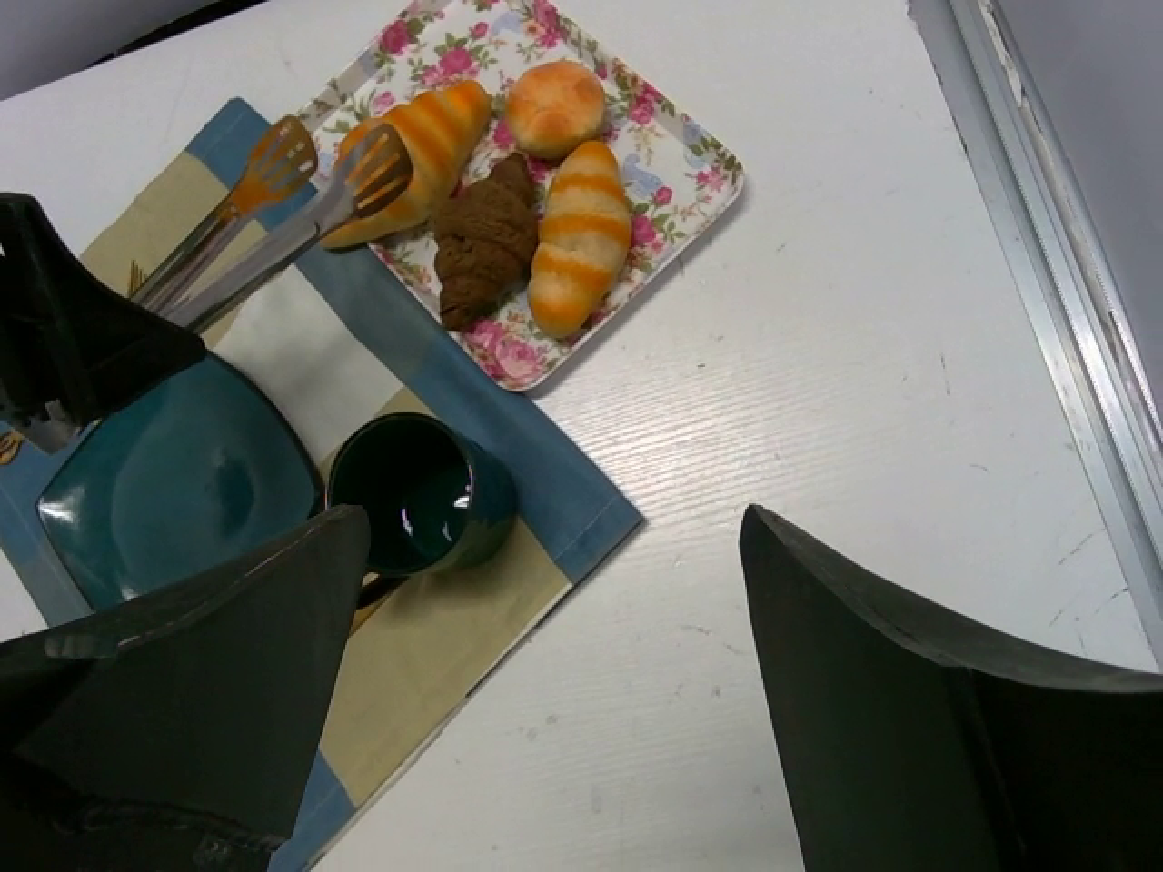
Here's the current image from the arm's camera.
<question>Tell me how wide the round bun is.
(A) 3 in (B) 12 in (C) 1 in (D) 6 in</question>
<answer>A</answer>
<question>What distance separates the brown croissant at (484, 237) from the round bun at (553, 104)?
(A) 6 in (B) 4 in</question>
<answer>B</answer>
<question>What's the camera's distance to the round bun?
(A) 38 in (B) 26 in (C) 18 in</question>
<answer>C</answer>
